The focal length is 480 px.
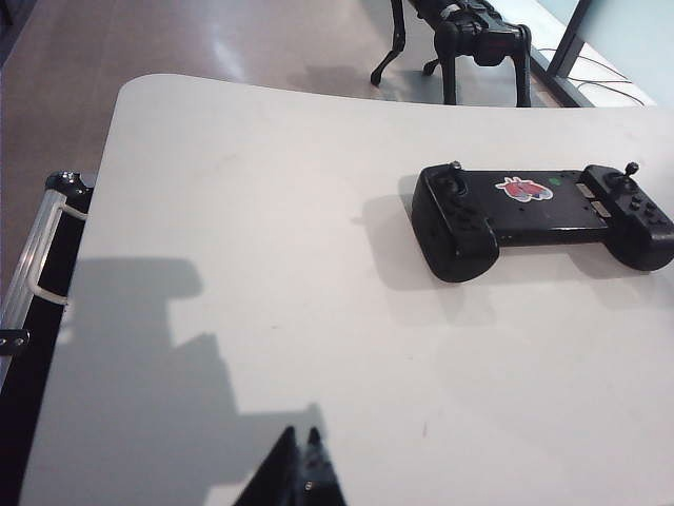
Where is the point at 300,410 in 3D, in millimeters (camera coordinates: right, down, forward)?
(-26, 91, 279)

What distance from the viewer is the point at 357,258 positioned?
368 millimetres

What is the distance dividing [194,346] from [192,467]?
7.2cm

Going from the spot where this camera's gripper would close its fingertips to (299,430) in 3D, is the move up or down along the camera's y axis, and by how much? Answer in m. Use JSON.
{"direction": "down", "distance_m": 0.062}

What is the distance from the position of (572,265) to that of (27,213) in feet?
4.384

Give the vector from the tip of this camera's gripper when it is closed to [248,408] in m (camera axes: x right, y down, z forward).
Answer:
(-0.047, 0.050, 0.179)

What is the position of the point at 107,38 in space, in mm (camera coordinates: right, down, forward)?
(-965, -874, 1948)

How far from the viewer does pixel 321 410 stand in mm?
280

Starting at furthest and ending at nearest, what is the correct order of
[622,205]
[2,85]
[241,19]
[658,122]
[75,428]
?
[241,19], [2,85], [658,122], [622,205], [75,428]

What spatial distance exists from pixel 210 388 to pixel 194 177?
0.628 ft

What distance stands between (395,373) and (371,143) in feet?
0.835

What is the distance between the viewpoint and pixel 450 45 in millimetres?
1469

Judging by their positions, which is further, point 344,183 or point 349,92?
point 349,92

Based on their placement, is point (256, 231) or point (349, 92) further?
point (349, 92)

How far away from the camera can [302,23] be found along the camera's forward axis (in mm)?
2346

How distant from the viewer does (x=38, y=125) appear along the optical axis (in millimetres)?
1505

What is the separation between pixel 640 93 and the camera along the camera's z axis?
1867 mm

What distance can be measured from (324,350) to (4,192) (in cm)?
136.3

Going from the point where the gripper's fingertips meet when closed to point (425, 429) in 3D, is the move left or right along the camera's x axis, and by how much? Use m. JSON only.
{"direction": "right", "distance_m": 0.057}

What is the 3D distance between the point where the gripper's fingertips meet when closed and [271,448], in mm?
182

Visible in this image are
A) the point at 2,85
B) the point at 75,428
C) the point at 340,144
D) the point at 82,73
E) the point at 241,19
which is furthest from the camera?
the point at 241,19

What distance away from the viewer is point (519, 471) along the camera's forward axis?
27.6 cm

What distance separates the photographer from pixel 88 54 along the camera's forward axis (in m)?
1.842

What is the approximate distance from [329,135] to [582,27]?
209.9cm

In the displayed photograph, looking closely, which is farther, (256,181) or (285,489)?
(256,181)

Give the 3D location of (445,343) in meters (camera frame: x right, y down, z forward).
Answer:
(0.069, 0.061, 0.328)

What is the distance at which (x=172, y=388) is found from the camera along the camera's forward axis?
0.900 feet
